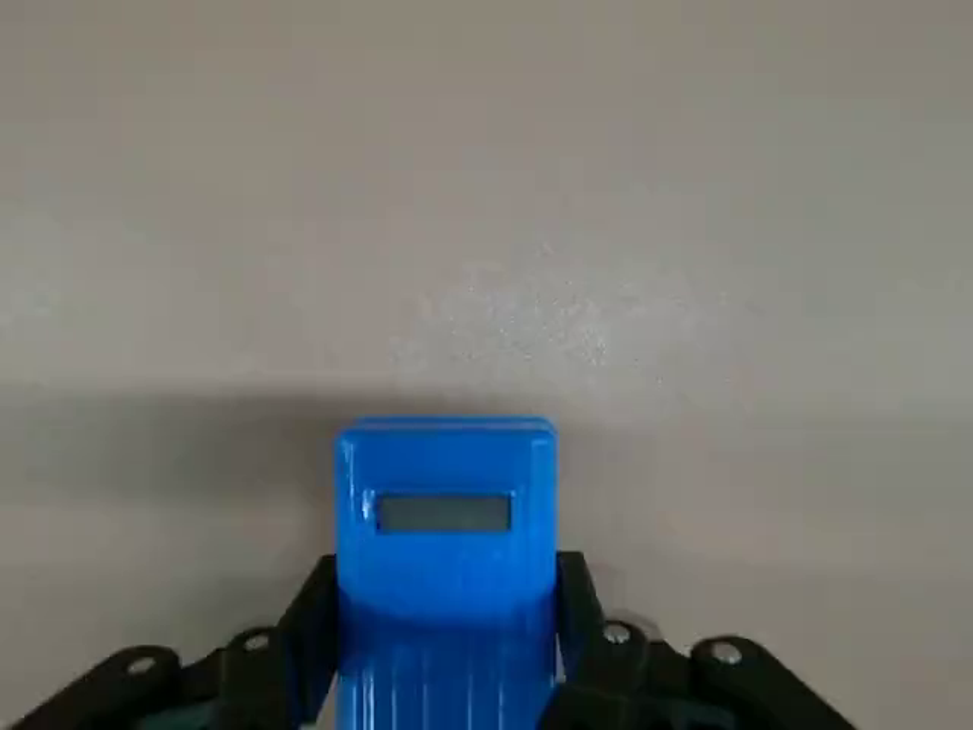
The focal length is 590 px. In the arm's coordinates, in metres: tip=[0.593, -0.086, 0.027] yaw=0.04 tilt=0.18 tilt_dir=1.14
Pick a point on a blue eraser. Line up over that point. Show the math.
Blue eraser: at (447, 534)
Where the gripper would land: (456, 573)
Offset right in the image: about -0.002 m
Offset up in the image: about 0.016 m
Image right, in the arm's axes = (cos(yaw), sin(yaw)) = (cos(0.04), sin(0.04)) = (0.999, 0.040)
Image up, in the arm's axes = (-sin(yaw), cos(yaw)) = (-0.040, 0.999)
Move = offset right * image right + offset up * image up = -0.002 * (0.999, 0.040) + 0.016 * (-0.040, 0.999) = (-0.003, 0.016) m
New position = tip + move = (0.593, -0.086) + (-0.003, 0.016) = (0.590, -0.070) m
Distance to move = sqrt((-0.003)^2 + 0.016^2) = 0.016 m
Lined up before the move (within 0.02 m)? 0.016 < 0.02, so yes
